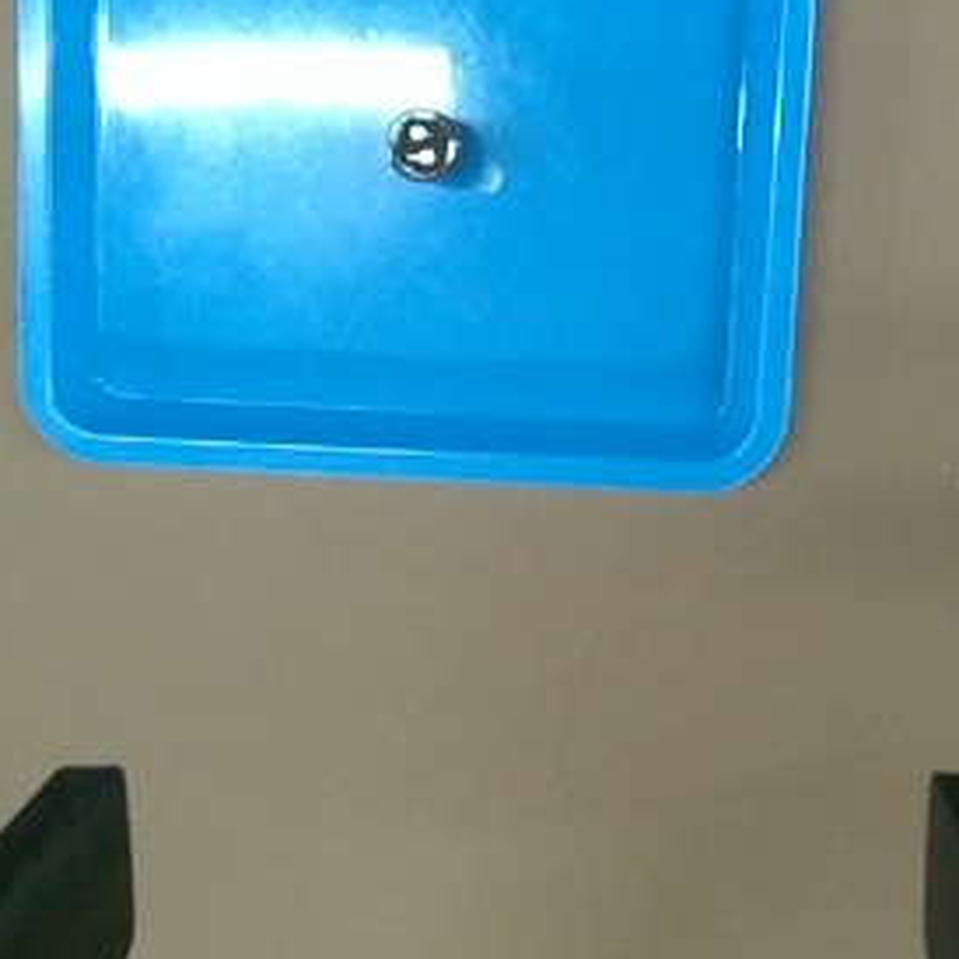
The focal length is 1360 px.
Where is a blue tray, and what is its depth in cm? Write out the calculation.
Location: (421, 446)
Endpoints: (20, 149), (803, 182)
Size in pixels = √((803 − 20)² + (182 − 149)²) = 784 px
Real size ≈ 33.5 cm
Depth = focal length × real size / size in pixels = 1360 × 33.5 / 784 = 58.1 cm
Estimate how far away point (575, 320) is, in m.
0.61
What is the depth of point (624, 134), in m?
0.60
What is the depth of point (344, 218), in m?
0.60
